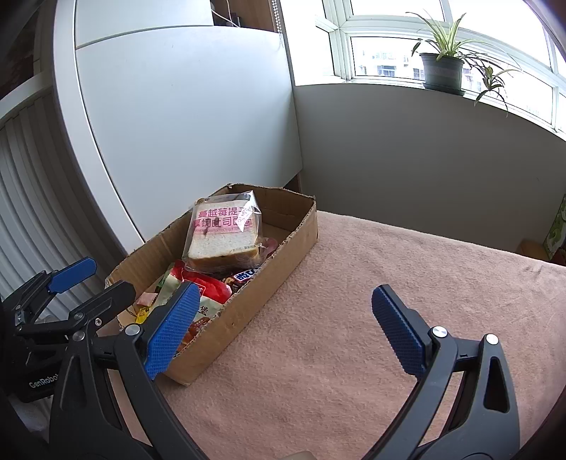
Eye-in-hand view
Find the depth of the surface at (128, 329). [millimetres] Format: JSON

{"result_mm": 70}

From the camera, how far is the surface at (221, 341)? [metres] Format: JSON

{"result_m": 0.173}

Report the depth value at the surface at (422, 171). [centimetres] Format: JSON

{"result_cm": 57.8}

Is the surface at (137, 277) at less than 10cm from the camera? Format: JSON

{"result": false}

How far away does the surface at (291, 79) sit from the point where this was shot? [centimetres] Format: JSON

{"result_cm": 61.2}

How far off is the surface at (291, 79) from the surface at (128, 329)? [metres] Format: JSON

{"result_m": 0.760}

